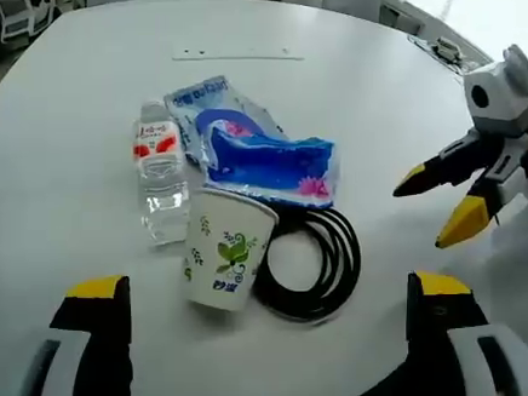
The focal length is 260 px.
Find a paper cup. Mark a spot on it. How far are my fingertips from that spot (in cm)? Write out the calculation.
Where the fingertips would meet: at (264, 264), depth ≈ 12.4 cm
Paper cup: at (230, 225), depth ≈ 17.2 cm
Forward = object depth - fingertip depth = 17.2 - 12.4 = 4.8 cm
Right of the fingertips ≈ -2.4 cm
Down from the fingertips ≈ -0.9 cm
Total distance = √(forward² + right² + down²) = √(4.8² + (-2.4)² + (-0.9)²) = 5.4 cm
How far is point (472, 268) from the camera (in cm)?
26.3
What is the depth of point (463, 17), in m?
1.573
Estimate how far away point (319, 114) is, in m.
0.411
